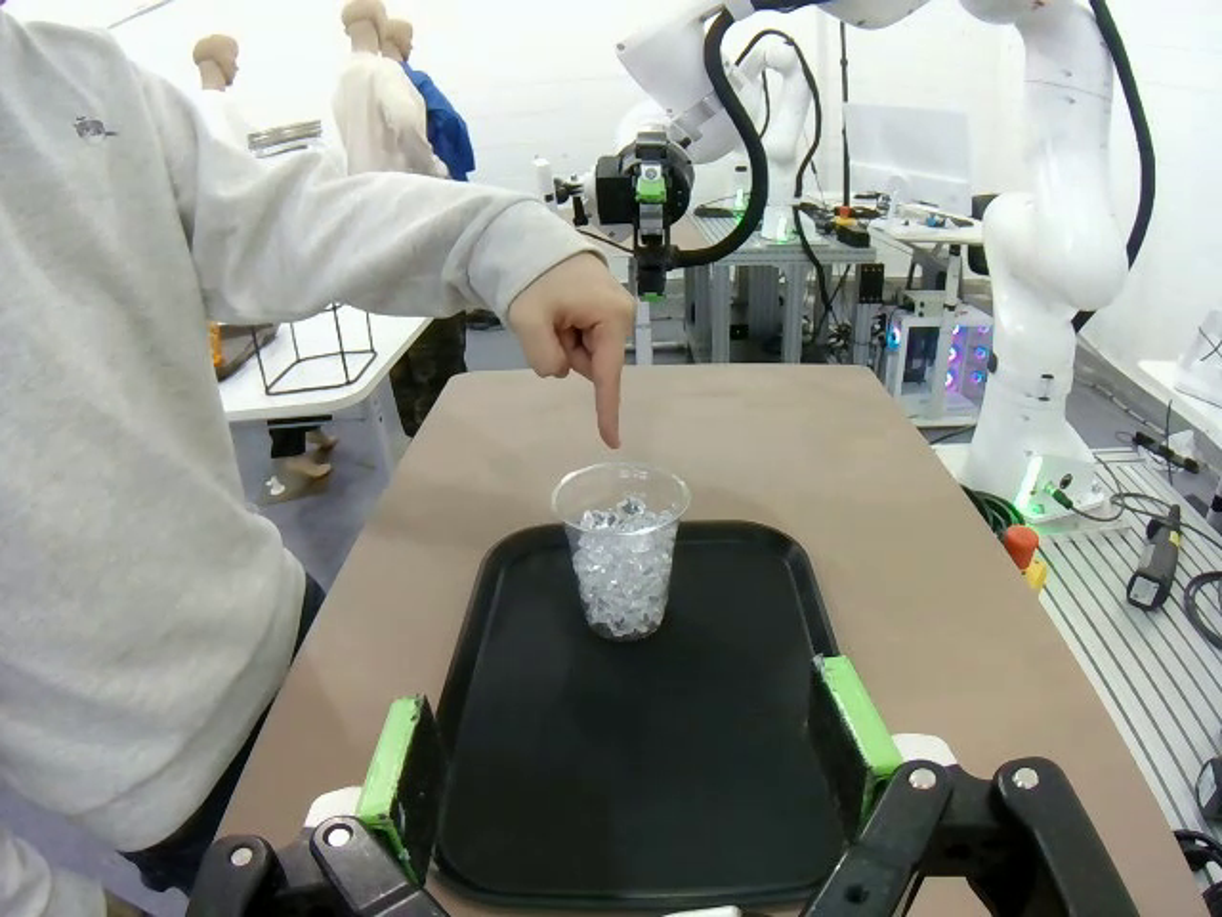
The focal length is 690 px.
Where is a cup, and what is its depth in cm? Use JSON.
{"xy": [619, 554], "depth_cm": 43.3}
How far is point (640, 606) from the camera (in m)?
0.47
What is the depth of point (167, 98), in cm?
36.5
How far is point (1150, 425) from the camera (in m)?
2.65
